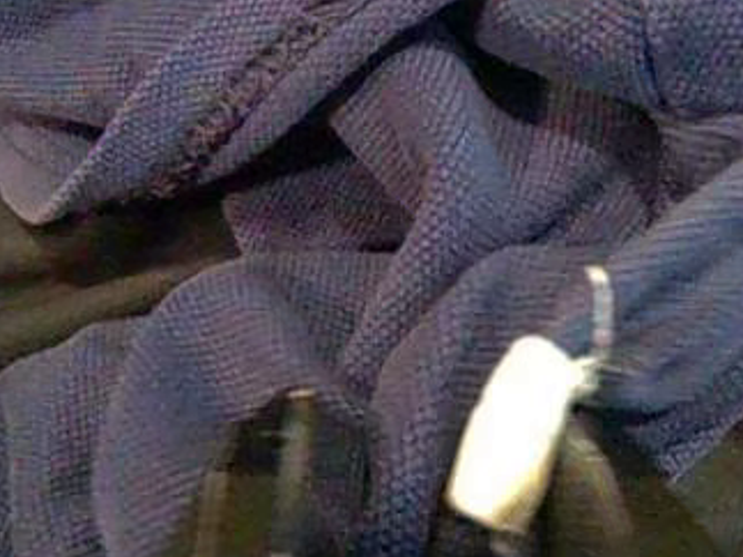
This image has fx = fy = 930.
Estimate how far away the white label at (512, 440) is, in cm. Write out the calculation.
True span ≈ 1.8 cm
Opposite edges: (484, 523), (546, 340)
Span in the image = sqrt((546 - 484)^2 + (523 - 340)^2) = 193 px
Distance from the camera = focal length * true span / span in the image = 930 * 1.8 / 193 = 8.7 cm
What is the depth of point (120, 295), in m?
0.154
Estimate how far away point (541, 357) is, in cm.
8.8
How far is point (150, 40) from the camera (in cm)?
11.7
